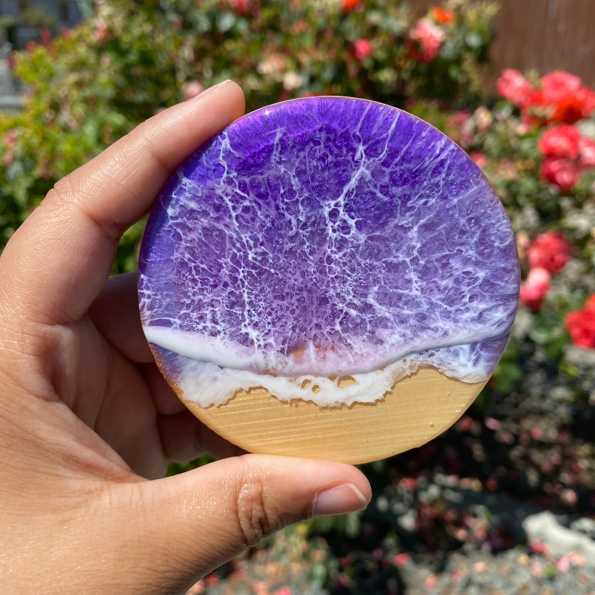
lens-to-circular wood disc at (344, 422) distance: 19 centimeters.
